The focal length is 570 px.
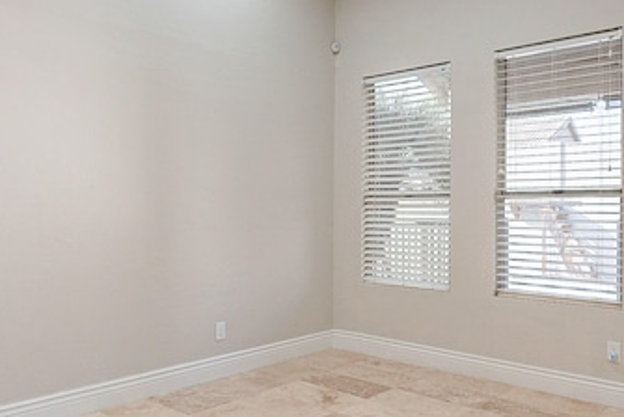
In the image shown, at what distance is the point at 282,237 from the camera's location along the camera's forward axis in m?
4.73

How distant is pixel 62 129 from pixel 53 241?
66cm

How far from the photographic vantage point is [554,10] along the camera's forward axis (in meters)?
3.82

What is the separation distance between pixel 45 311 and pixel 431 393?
2498 mm

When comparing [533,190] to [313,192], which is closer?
[533,190]

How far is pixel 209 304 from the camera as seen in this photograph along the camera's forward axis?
4.19 metres

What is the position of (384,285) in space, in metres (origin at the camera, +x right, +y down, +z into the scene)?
(0.63, 0.66, 4.83)

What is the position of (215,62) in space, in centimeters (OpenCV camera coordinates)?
(-71, -108, 424)

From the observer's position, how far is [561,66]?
151 inches

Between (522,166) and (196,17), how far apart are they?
257 centimetres

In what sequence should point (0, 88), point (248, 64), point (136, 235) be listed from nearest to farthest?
point (0, 88)
point (136, 235)
point (248, 64)

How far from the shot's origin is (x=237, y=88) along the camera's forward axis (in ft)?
14.4

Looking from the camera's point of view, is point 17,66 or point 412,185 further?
point 412,185

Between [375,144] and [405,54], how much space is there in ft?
2.62

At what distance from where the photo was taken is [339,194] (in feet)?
17.0

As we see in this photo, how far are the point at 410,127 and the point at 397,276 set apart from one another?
1.26 meters

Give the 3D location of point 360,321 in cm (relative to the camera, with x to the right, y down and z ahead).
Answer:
(44, 100, 500)

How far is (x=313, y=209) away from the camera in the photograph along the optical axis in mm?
5015

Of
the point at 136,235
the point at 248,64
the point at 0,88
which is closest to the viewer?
the point at 0,88

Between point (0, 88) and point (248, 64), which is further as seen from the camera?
point (248, 64)

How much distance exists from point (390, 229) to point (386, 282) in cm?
45

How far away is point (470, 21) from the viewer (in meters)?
4.26

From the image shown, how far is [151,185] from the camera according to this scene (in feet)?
12.7
